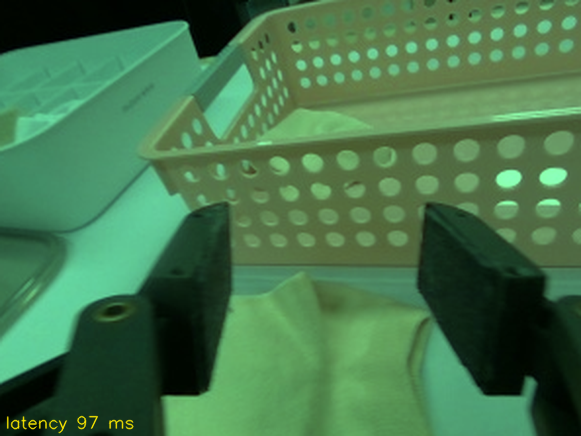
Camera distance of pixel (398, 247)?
7.9 inches

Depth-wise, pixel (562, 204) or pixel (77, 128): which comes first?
pixel (562, 204)

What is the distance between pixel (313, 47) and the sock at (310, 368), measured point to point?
10.2 inches

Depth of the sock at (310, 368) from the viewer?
7.2 inches

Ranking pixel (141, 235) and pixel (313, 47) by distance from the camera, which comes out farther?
pixel (313, 47)

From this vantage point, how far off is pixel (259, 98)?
12.3 inches

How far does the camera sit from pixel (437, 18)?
12.1 inches

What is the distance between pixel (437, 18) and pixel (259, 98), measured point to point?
5.6 inches

